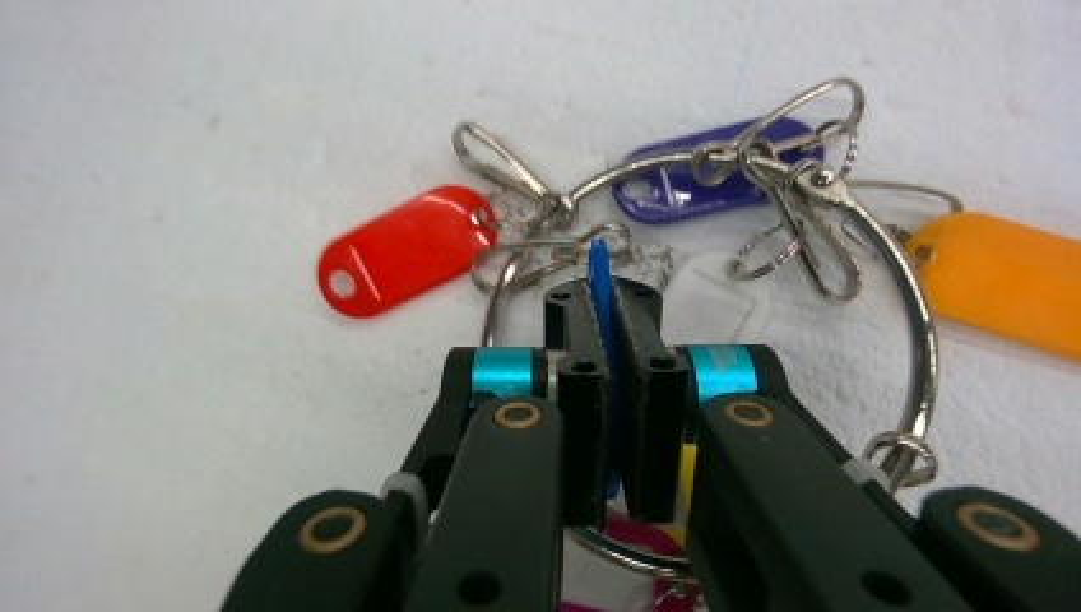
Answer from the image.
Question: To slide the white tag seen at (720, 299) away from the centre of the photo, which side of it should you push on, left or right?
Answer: Left

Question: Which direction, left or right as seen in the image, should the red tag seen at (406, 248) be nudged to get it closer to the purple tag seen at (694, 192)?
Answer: Right

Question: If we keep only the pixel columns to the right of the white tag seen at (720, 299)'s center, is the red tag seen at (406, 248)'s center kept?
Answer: No

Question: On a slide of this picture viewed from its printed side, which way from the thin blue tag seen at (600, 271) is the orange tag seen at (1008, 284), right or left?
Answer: Right

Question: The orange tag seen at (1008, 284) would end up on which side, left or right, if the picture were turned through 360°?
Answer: Right

